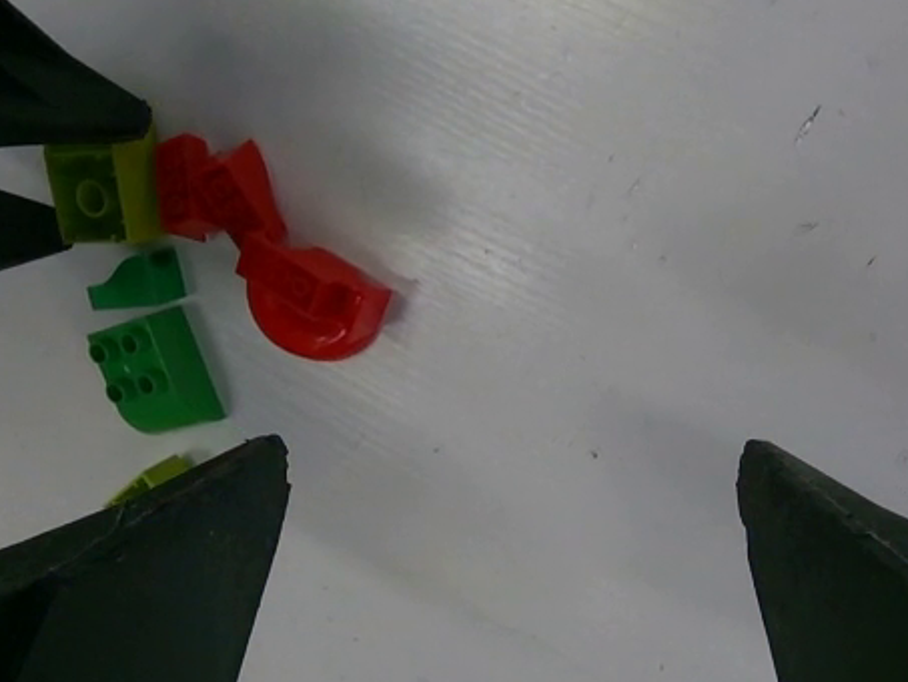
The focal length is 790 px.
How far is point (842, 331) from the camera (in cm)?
23.0
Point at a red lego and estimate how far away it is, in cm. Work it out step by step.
Position in the image: (317, 307)
Edges: (247, 281), (379, 325)
Size in pixels = sqrt((379 - 247)^2 + (325 - 281)^2) = 139 px
True size ≈ 4.7 cm
Distance from the camera = focal length * true size / size in pixels = 790 * 4.7 / 139 = 26.7 cm
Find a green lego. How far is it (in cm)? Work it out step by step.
Position in the image: (149, 358)
Edges: (132, 321), (174, 427)
Size in pixels = sqrt((174 - 132)^2 + (427 - 321)^2) = 114 px
True size ≈ 4.3 cm
Distance from the camera = focal length * true size / size in pixels = 790 * 4.3 / 114 = 29.8 cm
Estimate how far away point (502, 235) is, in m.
0.254
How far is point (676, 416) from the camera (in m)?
0.254
